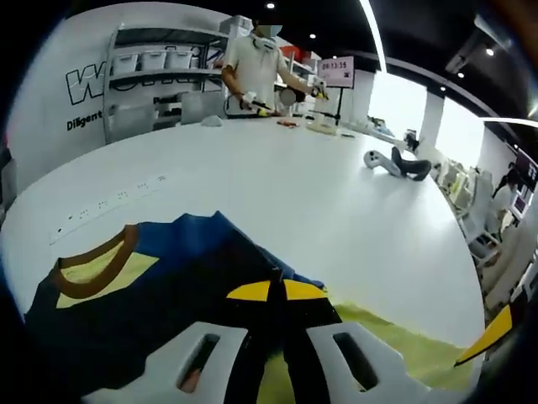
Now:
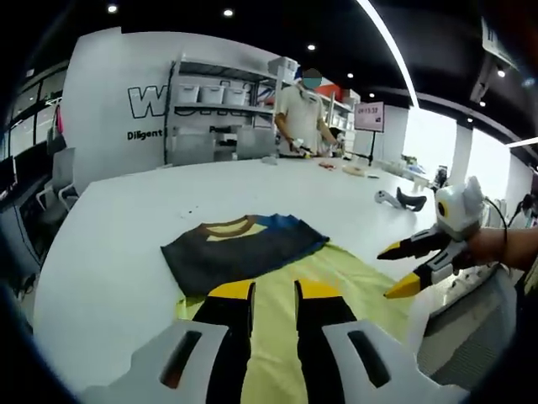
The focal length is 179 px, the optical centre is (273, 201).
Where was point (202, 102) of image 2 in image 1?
[141, 70]
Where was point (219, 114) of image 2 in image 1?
[164, 82]
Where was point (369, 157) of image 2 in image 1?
[336, 116]
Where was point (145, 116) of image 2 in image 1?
[83, 100]
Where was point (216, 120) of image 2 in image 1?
[160, 91]
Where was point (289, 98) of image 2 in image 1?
[239, 48]
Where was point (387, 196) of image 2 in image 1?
[383, 159]
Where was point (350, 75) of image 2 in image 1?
[312, 36]
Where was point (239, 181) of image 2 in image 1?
[154, 154]
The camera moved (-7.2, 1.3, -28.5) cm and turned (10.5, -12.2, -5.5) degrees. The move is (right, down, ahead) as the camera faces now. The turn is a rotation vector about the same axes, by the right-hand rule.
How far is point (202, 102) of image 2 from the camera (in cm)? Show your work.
Match in image 1: (141, 70)
Lens distortion: too large to triangulate
Estimated depth ≈ 180.8 cm
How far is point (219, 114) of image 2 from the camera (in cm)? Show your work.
Match in image 1: (164, 82)
Lens distortion: too large to triangulate
Estimated depth ≈ 251.5 cm
